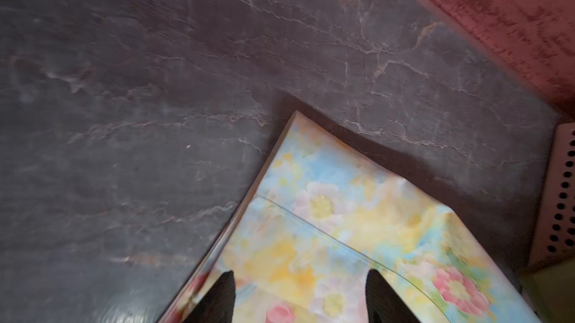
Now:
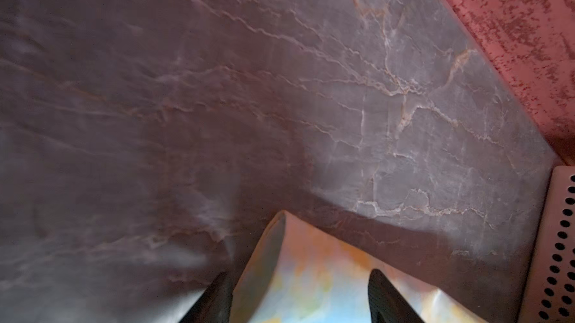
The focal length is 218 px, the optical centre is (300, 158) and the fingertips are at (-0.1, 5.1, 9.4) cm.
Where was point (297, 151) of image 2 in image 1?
[304, 83]
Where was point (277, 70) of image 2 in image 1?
[291, 37]
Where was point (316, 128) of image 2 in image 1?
[315, 70]
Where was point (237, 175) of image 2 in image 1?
[271, 92]
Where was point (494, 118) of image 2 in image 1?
[469, 75]
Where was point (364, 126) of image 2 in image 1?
[347, 72]
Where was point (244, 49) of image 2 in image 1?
[274, 26]
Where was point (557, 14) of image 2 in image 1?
out of view
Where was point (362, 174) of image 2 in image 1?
[347, 103]
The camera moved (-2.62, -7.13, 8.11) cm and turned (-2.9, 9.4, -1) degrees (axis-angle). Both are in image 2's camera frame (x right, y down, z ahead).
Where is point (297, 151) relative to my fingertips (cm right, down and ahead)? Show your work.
In image 1: (304, 83)
Lens distortion: small, but non-square pixels can throw off triangulation
Depth by eye ≈ 11.3 cm
Right of the camera = (x − centre x) × depth / focal length = (297 − 300) × 11.3 / 218 = -0.2 cm
Down from the camera = (y − centre y) × depth / focal length = (151 − 158) × 11.3 / 218 = -0.4 cm
From the fingertips = (right, down, depth) − fingertips = (-0.2, -0.4, 11.3) − (-0.1, 5.1, 9.4) = (-0.1, -5.5, 1.9) cm
Would the fingertips close on that exact spot? no
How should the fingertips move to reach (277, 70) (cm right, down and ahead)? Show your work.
In image 1: (291, 37)
Lens distortion: small, but non-square pixels can throw off triangulation
Depth by eye ≈ 10.3 cm
Right of the camera ≈ -1.0 cm
Down from the camera ≈ -3.9 cm
From the fingertips = (right, down, depth) − fingertips = (-1.0, -3.9, 10.3) − (-0.1, 5.1, 9.4) = (-0.9, -9.0, 0.9) cm
Would the fingertips close on that exact spot? no
